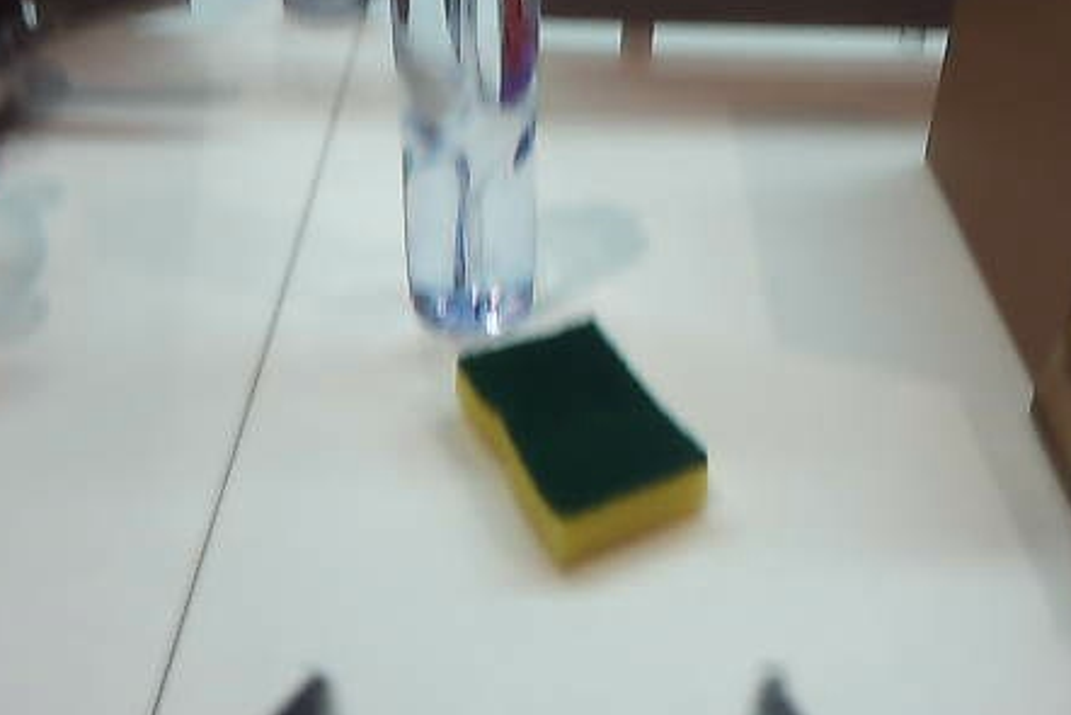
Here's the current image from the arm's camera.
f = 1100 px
The breadth of the sponge is about 6.9 centimetres.
